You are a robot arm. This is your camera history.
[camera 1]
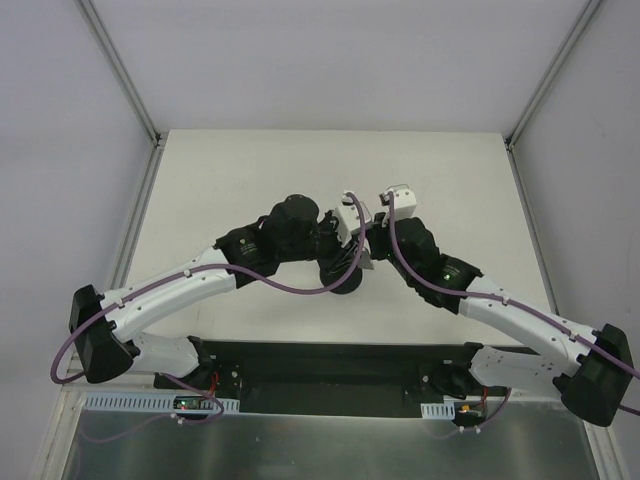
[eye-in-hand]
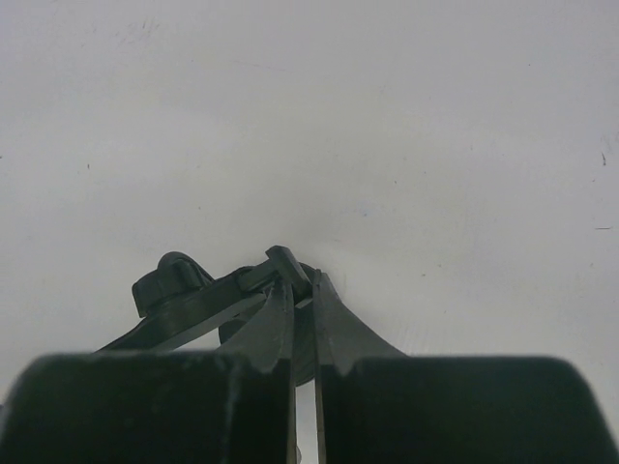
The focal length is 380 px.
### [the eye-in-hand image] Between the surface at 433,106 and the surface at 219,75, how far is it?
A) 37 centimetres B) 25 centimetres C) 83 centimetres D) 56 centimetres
B) 25 centimetres

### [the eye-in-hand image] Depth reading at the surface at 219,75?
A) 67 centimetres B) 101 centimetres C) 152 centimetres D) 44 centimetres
D) 44 centimetres

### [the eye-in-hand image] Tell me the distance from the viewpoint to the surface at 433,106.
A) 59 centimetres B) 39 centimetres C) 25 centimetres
B) 39 centimetres

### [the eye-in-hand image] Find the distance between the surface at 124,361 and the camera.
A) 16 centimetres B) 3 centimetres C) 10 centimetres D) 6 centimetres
B) 3 centimetres

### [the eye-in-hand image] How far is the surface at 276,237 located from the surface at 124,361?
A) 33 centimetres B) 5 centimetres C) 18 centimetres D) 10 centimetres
A) 33 centimetres

